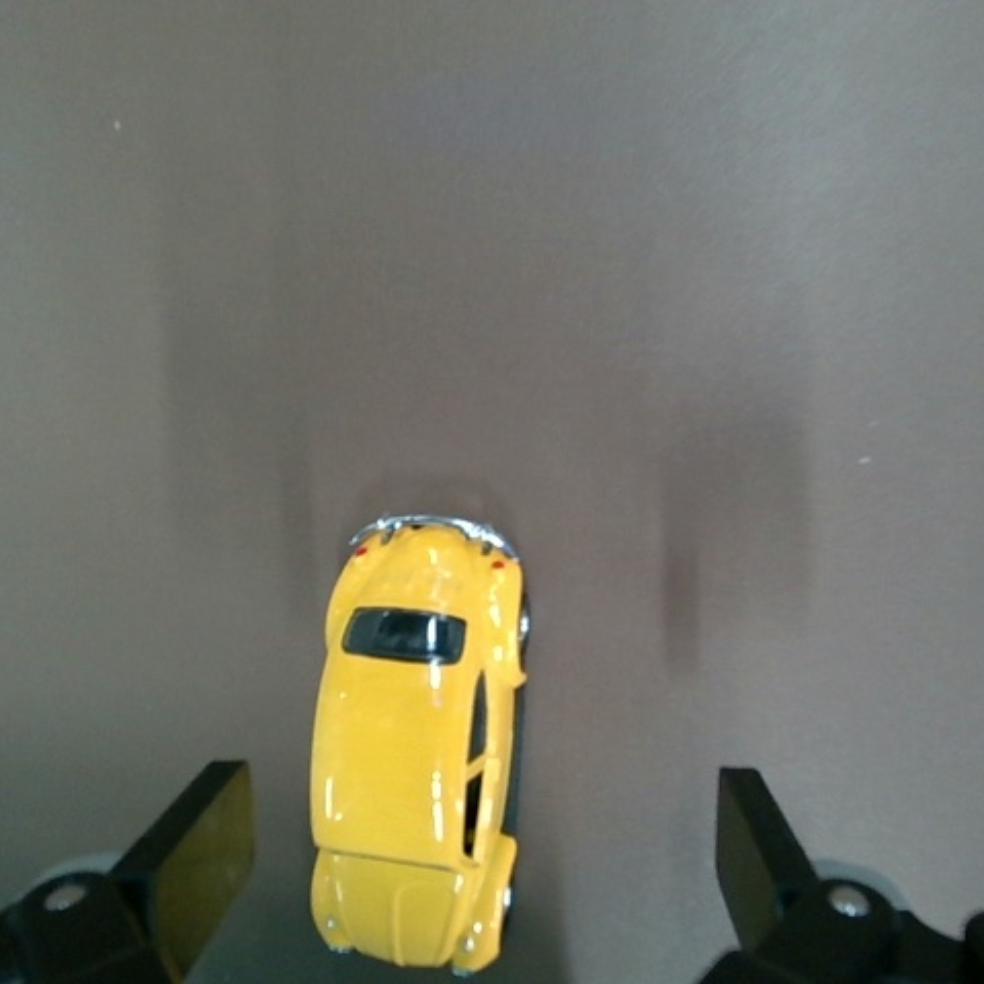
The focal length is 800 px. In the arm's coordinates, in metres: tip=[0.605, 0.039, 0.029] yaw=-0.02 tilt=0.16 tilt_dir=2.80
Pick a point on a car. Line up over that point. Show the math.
Car: pixel (417, 771)
Going straight down, the gripper lands at: (500, 767)
Error right in the picture ≈ -0.015 m
Error up in the picture ≈ 0.004 m
Picture right, in the arm's axes = (cos(yaw), sin(yaw)) = (cos(-0.02), sin(-0.02)) = (1.000, -0.020)
Picture up, in the arm's axes = (-sin(yaw), cos(yaw)) = (0.020, 1.000)
Move = error right * picture right + error up * picture up = -0.015 * (1.000, -0.020) + 0.004 * (0.020, 1.000) = (-0.015, 0.004) m
Target = tip + move = (0.605, 0.039) + (-0.015, 0.004) = (0.590, 0.043) m
Distance to move = sqrt((-0.015)^2 + 0.004^2) = 0.016 m
Lined up to begin with (within 0.02 m)? 0.016 < 0.02, so yes
